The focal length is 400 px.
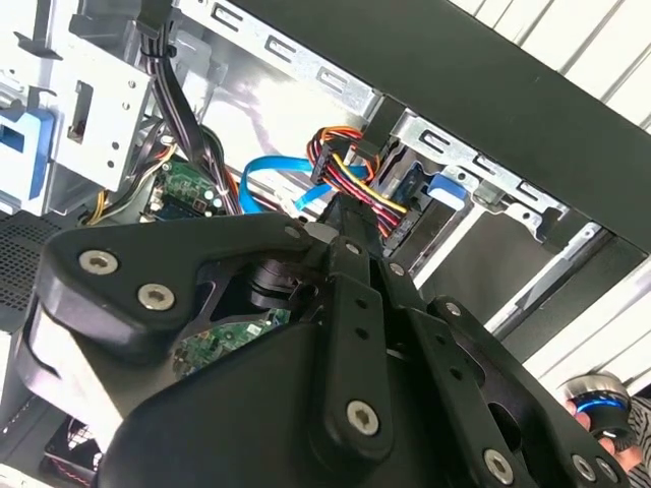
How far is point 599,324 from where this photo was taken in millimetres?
397

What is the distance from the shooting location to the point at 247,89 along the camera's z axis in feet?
1.06

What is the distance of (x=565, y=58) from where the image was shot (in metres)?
0.29

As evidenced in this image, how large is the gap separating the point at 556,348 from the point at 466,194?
323 millimetres

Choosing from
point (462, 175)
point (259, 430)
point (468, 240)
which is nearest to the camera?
point (259, 430)

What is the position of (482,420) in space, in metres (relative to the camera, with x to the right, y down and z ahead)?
(0.030, 0.034, 0.076)

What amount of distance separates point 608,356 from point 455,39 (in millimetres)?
417

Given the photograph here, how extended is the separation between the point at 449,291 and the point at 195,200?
0.736 feet

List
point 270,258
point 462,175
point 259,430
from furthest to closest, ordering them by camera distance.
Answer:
1. point 462,175
2. point 270,258
3. point 259,430

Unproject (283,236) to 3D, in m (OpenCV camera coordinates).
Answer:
(-0.012, -0.001, 0.115)

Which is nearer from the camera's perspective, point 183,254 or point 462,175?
point 183,254

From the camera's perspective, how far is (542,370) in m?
0.43

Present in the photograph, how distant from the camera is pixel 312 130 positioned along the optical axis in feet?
1.10

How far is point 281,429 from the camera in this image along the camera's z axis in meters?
0.07

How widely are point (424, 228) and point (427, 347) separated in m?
0.11

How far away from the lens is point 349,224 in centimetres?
15.7

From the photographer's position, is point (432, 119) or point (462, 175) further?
point (462, 175)

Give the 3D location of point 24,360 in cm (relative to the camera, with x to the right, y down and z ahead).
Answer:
(-6.0, 2.4, 7.9)

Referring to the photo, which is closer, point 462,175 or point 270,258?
point 270,258

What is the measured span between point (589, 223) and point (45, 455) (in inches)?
16.87

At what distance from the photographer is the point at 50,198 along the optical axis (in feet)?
0.69

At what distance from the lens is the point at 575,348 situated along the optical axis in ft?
1.35

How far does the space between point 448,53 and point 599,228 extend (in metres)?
0.10
